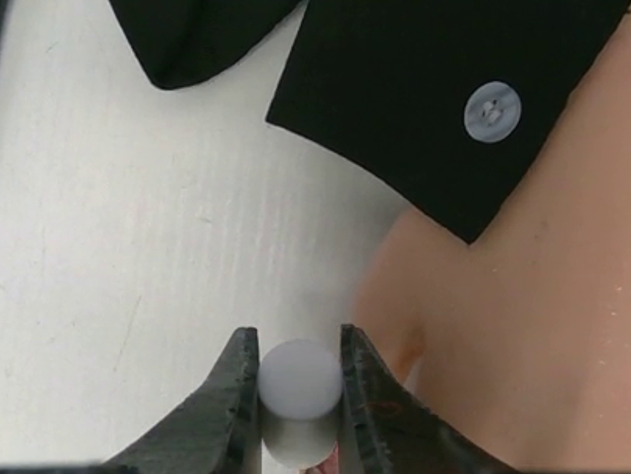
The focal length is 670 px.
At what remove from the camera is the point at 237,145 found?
18.3 centimetres

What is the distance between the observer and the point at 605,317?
0.403 feet

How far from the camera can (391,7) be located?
0.461 feet

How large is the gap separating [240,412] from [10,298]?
138 millimetres

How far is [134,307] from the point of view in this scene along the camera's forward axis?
0.631 ft

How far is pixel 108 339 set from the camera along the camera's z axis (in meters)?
0.20

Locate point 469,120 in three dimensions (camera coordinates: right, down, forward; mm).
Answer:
(30, -23, 133)

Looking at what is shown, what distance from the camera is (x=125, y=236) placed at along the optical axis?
19.3 centimetres

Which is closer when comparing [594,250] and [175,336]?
[594,250]

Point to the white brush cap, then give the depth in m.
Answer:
(299, 381), 0.113 m

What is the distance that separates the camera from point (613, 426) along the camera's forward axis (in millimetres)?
125

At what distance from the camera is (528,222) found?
0.416ft

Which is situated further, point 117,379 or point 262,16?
point 117,379

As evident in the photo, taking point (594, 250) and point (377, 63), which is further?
point (377, 63)

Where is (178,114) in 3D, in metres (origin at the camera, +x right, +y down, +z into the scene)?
(-0.038, -0.034, 0.187)

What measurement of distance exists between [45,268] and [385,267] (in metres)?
0.11

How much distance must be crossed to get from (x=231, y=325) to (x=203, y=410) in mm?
90
